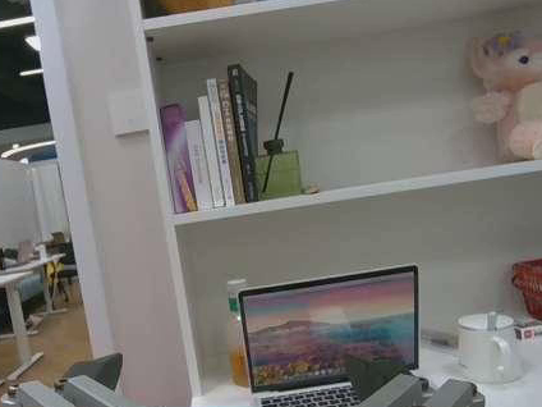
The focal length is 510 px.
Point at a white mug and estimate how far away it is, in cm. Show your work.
Location: (490, 357)
Edge pixels: (489, 314), (491, 382)
Size in the image = √((491 - 489)² + (382 - 314)²) = 68 px
True size ≈ 11.2 cm
Depth = focal length × true size / size in the image = 510 × 11.2 / 68 = 84.0 cm
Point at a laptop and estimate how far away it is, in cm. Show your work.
Location: (304, 325)
Edge pixels: (247, 354), (419, 329)
Size in the image = √((419 - 247)² + (354 - 329)²) = 174 px
True size ≈ 29.6 cm
Depth = focal length × true size / size in the image = 510 × 29.6 / 174 = 86.8 cm
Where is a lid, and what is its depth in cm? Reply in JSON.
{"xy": [490, 321], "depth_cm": 79.4}
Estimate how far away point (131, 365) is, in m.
1.19
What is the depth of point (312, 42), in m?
1.09
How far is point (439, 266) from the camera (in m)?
1.15
